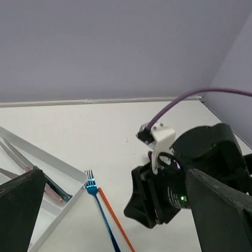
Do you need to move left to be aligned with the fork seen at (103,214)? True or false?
True

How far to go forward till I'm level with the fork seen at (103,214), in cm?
About 12.8 cm

